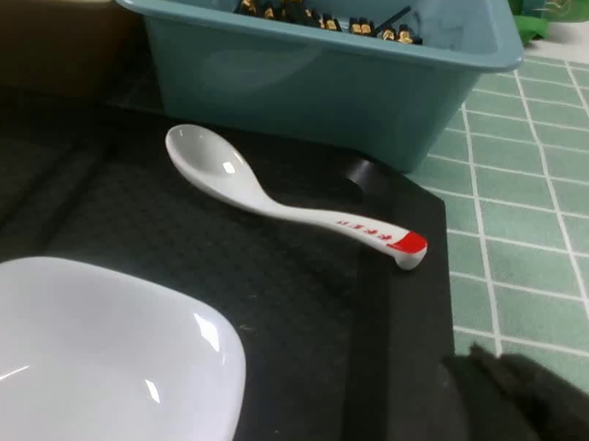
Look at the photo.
What depth does the camera see the surface at (341,241) at? Measure in millimeters.
357 mm.

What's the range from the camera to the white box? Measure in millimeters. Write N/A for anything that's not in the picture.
N/A

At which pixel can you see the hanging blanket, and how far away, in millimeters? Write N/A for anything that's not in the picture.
N/A

Given the surface at (26,184) and the surface at (248,418), return the one closer to the camera.
The surface at (248,418).

